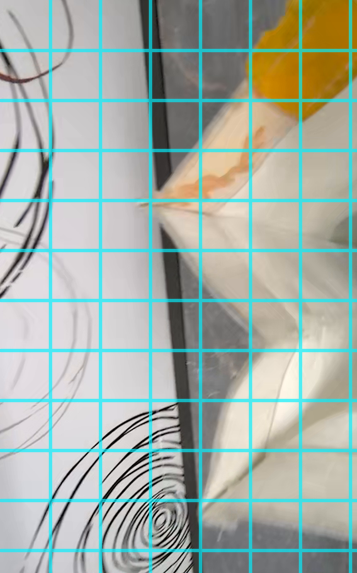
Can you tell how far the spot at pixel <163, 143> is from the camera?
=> 45.5 cm
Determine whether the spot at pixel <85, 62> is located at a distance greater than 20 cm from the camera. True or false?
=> True
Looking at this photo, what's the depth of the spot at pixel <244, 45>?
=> 36.0 cm
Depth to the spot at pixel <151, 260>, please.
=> 48.2 cm
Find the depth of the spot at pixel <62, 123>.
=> 39.9 cm
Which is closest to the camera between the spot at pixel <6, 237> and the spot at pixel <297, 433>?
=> The spot at pixel <297, 433>
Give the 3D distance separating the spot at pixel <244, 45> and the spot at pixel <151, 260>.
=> 23.0 cm
